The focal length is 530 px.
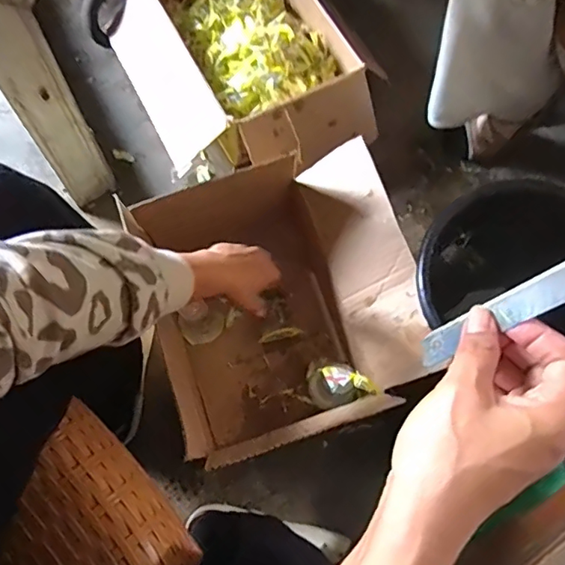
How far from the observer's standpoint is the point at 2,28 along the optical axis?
55.3 centimetres

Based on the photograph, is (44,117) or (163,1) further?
(163,1)

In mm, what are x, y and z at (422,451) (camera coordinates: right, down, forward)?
(67, 81, 255)

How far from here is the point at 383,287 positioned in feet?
2.253

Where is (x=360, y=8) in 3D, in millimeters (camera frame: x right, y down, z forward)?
(158, -559, 1085)

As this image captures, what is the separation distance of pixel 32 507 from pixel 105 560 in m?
0.080

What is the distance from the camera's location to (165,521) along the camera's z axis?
0.485 m

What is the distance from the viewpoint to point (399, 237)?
0.676 m

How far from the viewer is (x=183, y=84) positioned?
100.8cm

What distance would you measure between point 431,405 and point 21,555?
398mm

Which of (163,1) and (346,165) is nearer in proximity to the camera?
(346,165)

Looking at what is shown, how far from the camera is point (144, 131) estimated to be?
935mm

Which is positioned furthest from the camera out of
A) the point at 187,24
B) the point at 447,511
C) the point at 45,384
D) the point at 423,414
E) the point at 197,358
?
the point at 187,24

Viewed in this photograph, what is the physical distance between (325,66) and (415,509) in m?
0.825

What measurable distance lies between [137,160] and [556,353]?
799mm

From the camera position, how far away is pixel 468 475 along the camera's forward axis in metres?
0.240

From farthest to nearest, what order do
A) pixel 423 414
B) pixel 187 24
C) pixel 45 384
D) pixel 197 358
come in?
1. pixel 187 24
2. pixel 197 358
3. pixel 45 384
4. pixel 423 414

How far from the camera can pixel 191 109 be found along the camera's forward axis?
103.2cm

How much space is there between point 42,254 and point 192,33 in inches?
27.14

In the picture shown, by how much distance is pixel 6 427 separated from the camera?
2.118 ft

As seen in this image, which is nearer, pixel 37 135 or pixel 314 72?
pixel 37 135

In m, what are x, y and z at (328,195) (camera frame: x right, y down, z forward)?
(0.064, -0.122, 0.741)

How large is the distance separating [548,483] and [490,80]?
56.4 centimetres
